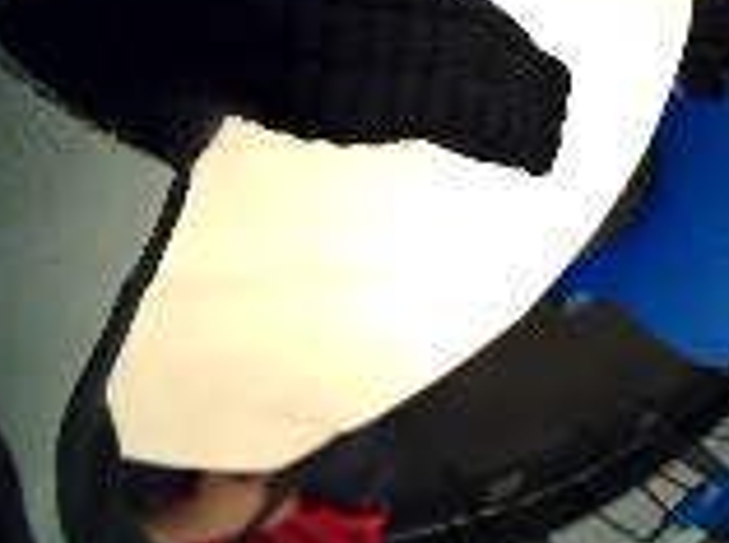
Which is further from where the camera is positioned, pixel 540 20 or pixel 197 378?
pixel 197 378

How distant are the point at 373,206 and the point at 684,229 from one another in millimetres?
499

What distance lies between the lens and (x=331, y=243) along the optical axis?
0.747 feet

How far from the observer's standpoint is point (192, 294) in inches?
9.24

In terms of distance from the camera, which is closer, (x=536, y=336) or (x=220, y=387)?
(x=220, y=387)

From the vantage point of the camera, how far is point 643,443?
1683mm

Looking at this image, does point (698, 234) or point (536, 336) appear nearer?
point (698, 234)

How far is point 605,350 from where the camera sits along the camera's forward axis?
4.810ft

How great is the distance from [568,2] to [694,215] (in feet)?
1.41

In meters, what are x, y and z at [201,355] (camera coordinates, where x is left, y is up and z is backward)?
(0.117, -0.063, -0.255)

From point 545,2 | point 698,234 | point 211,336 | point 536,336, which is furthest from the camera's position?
point 536,336

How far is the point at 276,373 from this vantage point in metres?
0.27

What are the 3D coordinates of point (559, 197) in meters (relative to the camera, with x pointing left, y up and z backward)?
(-0.146, 0.052, -0.234)

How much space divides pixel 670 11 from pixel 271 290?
40.9 centimetres

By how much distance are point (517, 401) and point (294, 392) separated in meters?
1.62

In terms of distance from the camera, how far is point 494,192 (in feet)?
0.73

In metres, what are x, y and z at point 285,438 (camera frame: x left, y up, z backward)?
(0.071, -0.141, -0.298)

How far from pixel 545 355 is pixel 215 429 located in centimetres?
154.4

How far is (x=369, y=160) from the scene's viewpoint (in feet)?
0.68

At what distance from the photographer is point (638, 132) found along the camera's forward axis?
221 millimetres

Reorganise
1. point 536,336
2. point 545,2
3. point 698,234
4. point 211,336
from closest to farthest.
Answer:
point 545,2
point 211,336
point 698,234
point 536,336

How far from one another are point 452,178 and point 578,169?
0.11 m

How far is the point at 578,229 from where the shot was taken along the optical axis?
25.1 centimetres
